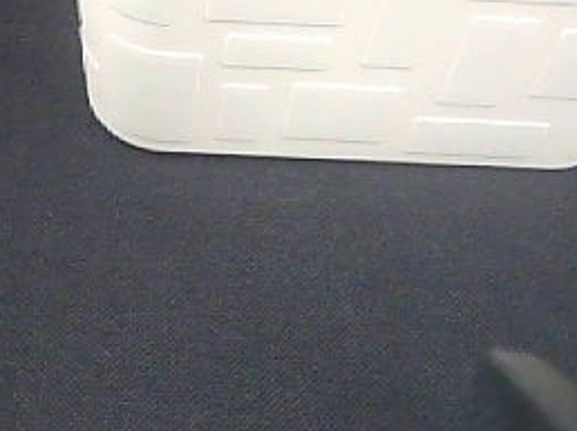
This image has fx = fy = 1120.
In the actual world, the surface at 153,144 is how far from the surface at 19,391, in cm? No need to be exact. 11 cm.
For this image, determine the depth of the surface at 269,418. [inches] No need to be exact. 15 in.
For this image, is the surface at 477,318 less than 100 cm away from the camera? Yes.
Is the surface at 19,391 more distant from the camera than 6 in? Yes.
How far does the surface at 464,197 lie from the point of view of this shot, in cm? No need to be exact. 46 cm.
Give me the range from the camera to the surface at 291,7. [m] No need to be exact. 0.36 m.
